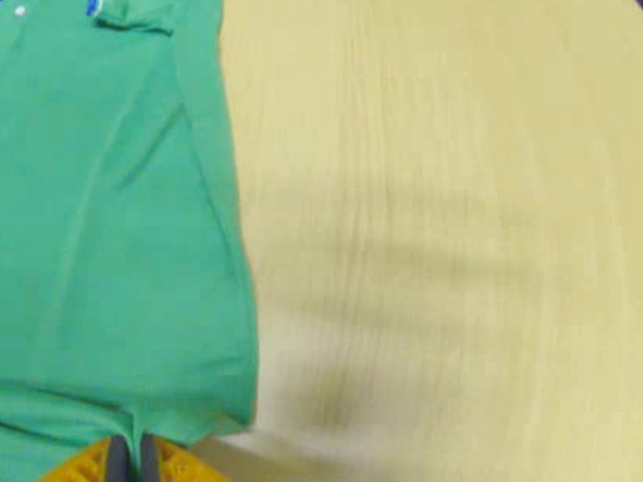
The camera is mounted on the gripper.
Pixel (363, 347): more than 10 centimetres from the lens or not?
yes
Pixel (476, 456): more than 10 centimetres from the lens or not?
yes
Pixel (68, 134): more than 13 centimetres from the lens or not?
yes
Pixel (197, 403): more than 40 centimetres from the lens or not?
no
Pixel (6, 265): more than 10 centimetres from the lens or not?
yes
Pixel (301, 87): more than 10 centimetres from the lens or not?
yes
